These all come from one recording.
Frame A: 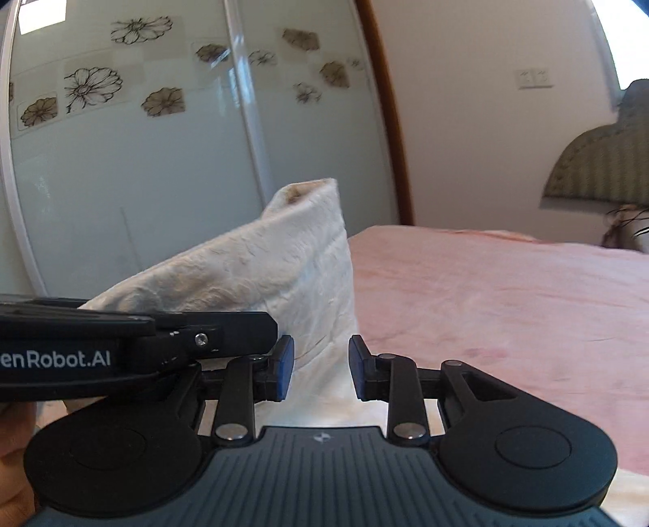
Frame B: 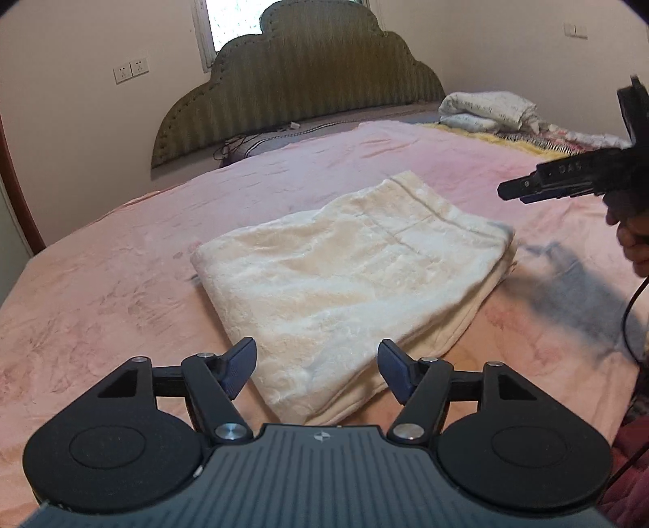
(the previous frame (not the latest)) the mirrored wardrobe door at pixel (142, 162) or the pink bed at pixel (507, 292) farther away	the mirrored wardrobe door
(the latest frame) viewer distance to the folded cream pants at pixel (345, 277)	26.3 centimeters
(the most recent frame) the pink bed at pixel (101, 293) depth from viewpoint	33.1 centimeters
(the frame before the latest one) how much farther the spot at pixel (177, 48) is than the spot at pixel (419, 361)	34.5 centimeters
